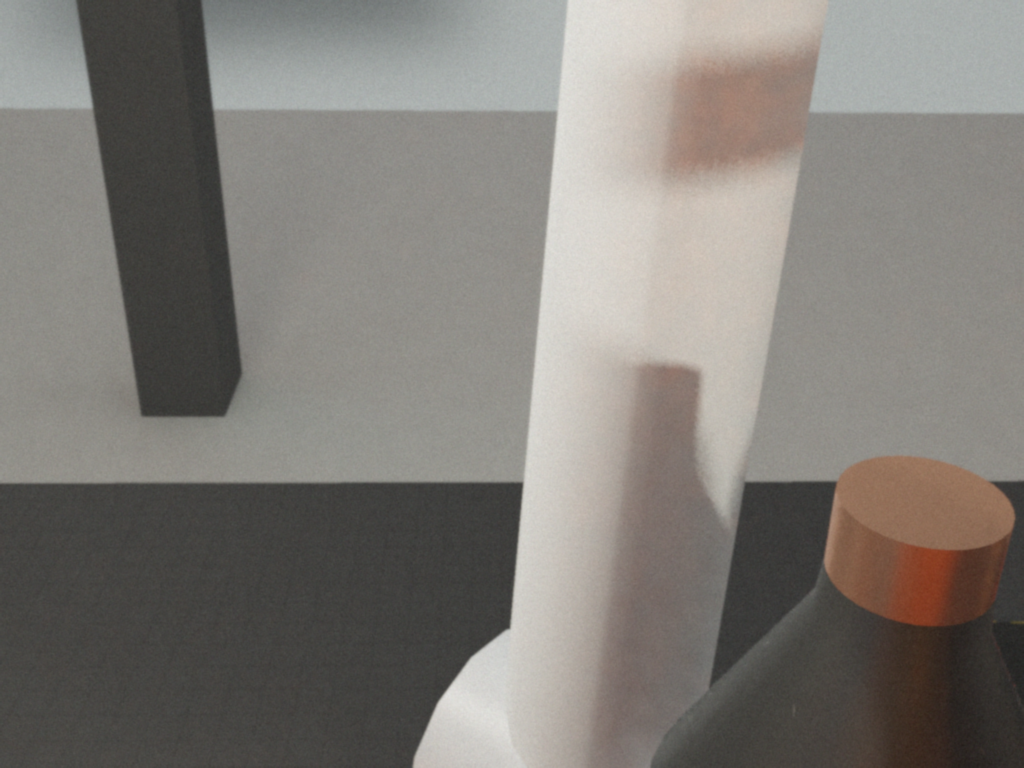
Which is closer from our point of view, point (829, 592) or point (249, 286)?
point (829, 592)

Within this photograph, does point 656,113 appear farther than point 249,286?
No

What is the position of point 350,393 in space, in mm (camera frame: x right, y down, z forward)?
(-349, 21, 2533)

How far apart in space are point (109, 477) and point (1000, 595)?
186.5 centimetres

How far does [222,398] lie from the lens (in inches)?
94.94

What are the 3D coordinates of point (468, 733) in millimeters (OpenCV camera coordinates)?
(-15, 120, 404)

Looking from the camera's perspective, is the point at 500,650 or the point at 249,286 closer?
the point at 500,650

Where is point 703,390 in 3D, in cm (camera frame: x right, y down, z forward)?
(5.3, 0.2, 32.5)

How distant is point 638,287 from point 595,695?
0.435ft

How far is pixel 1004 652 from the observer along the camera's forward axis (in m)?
0.63

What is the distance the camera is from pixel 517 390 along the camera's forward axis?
8.375ft

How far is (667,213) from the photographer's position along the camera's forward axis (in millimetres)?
304

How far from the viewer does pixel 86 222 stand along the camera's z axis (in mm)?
3456

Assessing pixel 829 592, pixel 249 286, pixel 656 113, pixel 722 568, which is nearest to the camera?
pixel 829 592

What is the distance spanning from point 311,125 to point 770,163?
4.28 m

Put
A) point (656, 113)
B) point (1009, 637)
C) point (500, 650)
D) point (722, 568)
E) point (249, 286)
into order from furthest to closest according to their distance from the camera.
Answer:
1. point (249, 286)
2. point (1009, 637)
3. point (500, 650)
4. point (722, 568)
5. point (656, 113)

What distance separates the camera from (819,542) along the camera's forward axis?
72.9 centimetres

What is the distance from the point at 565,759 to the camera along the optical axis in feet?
1.24

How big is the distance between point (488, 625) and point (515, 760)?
0.862ft

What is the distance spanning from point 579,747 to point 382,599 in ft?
1.04

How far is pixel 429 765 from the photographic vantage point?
0.41m

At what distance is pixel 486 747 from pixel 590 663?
0.06 m

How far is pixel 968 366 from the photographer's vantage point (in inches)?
105.45
